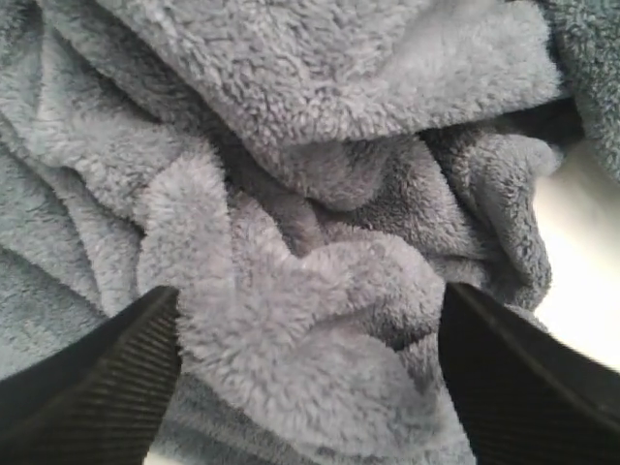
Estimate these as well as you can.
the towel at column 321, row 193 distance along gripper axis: 1.9 in
